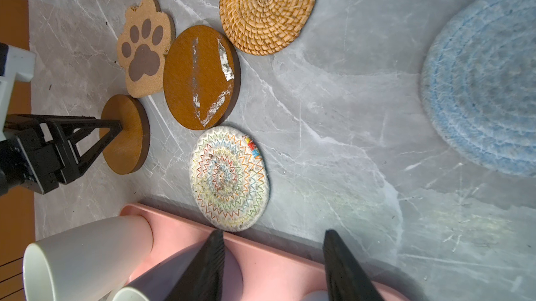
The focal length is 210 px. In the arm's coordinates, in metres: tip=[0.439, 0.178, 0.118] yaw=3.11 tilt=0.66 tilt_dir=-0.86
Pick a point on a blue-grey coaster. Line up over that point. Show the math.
Blue-grey coaster: at (505, 70)
Where the gripper would land: (329, 181)
Gap right in the picture ≈ 0.110 m
Gap up in the picture ≈ 0.079 m
Picture right, in the arm's axes = (cos(yaw), sin(yaw)) = (cos(3.11), sin(3.11)) = (-1.000, 0.032)
Picture up, in the arm's axes = (-sin(yaw), cos(yaw)) = (-0.032, -1.000)
Move = gap right × picture right + gap up × picture up = 0.110 × (-1.000, 0.032) + 0.079 × (-0.032, -1.000) = (-0.113, -0.075) m
Goal = tip + move = (0.439, 0.178) + (-0.113, -0.075) = (0.326, 0.103) m
Distance to move = √((-0.113)² + (-0.075)²) = 0.136 m
Lined up to begin with (within 0.02 m)? 0.136 ≥ 0.02, so no
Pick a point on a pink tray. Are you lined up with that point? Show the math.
Pink tray: at (281, 276)
Where the gripper would land: (329, 181)
Gap right in the picture ≈ -0.046 m
Gap up in the picture ≈ -0.092 m
Picture right, in the arm's axes = (cos(yaw), sin(yaw)) = (cos(3.11), sin(3.11)) = (-1.000, 0.032)
Picture up, in the arm's axes = (-sin(yaw), cos(yaw)) = (-0.032, -1.000)
Move = gap right × picture right + gap up × picture up = -0.046 × (-1.000, 0.032) + (-0.092) × (-0.032, -1.000) = (0.049, 0.091) m
Goal = tip + move = (0.439, 0.178) + (0.049, 0.091) = (0.488, 0.269) m
Distance to move = √(0.049² + 0.091²) = 0.103 m
Lined up (within 0.02 m)? 0.103 ≥ 0.02, so no
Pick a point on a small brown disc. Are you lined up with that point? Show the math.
Small brown disc: at (125, 153)
Where the gripper would land: (329, 181)
Gap right in the picture ≈ -0.286 m
Gap up in the picture ≈ 0.005 m
Picture right, in the arm's axes = (cos(yaw), sin(yaw)) = (cos(3.11), sin(3.11)) = (-1.000, 0.032)
Picture up, in the arm's axes = (-sin(yaw), cos(yaw)) = (-0.032, -1.000)
Move = gap right × picture right + gap up × picture up = -0.286 × (-1.000, 0.032) + 0.005 × (-0.032, -1.000) = (0.286, -0.014) m
Goal = tip + move = (0.439, 0.178) + (0.286, -0.014) = (0.725, 0.164) m
Distance to move = √(0.286² + (-0.014)²) = 0.286 m
Lined up (within 0.02 m)? 0.286 ≥ 0.02, so no
